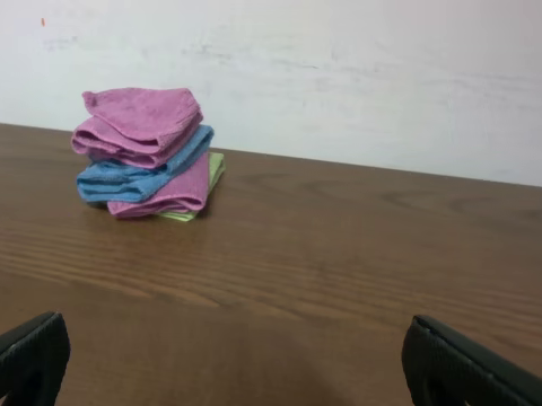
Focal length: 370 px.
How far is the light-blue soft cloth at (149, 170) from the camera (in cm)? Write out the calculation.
Physical span ~ 16.0 cm
Edge pixels: (80, 195), (205, 151)
Span in pixels = sqrt((205 - 80)**2 + (195 - 151)**2) = 133 px
Distance = focal length * physical span / span in pixels = 370 * 16.0 / 133 = 44.5 cm
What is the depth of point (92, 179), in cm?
40.8
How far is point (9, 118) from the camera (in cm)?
70.3
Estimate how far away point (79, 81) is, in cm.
64.8
